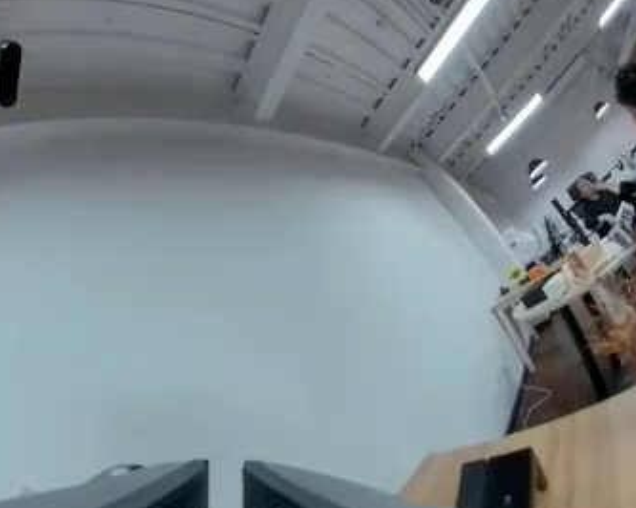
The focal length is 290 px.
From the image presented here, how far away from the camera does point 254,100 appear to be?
74.32 inches

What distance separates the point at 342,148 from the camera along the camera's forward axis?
8.795ft

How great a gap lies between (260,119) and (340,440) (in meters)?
1.963

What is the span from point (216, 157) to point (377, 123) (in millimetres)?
2204

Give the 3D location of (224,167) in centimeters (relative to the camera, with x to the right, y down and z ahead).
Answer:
(-50.6, -51.1, 159.8)

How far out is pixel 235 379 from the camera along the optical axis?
831mm

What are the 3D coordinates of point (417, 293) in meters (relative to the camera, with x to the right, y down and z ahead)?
(0.651, 0.237, 1.927)

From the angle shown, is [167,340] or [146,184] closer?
[167,340]

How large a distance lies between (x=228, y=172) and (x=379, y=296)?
42.31 inches

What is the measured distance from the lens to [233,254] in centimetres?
118.5

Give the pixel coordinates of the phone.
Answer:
(503, 487)

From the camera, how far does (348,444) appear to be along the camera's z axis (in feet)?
3.041

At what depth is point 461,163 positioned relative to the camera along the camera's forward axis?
19.943 feet

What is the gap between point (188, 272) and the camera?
3.253ft

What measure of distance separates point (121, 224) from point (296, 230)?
882mm

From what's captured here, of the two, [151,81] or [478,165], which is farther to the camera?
[478,165]

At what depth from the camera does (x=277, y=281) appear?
4.043 feet

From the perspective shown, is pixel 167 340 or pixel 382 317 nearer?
pixel 167 340
